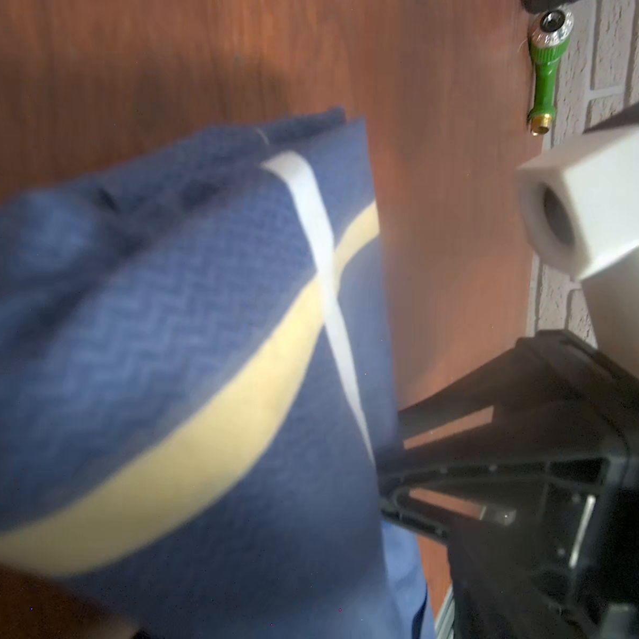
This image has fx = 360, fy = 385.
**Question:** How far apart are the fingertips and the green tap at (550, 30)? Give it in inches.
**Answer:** 17.6

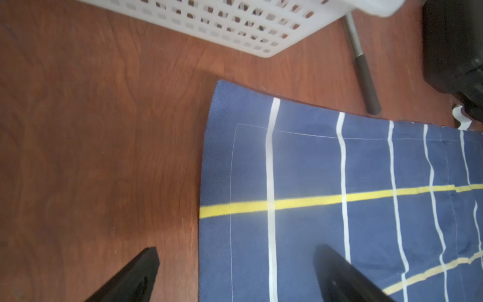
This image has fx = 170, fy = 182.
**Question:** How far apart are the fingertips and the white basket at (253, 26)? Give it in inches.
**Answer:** 5.9

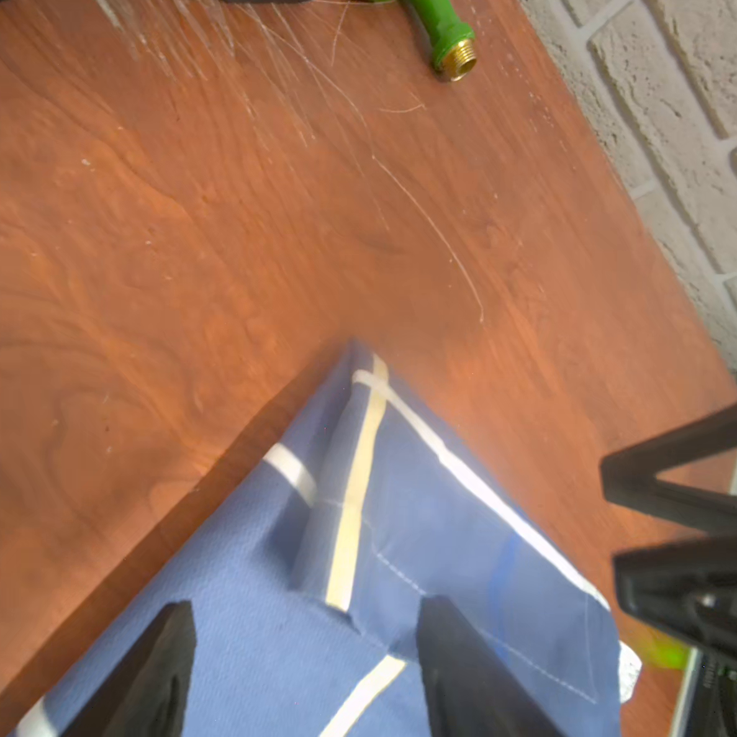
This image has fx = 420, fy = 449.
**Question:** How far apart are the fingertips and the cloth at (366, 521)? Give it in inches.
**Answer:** 3.1

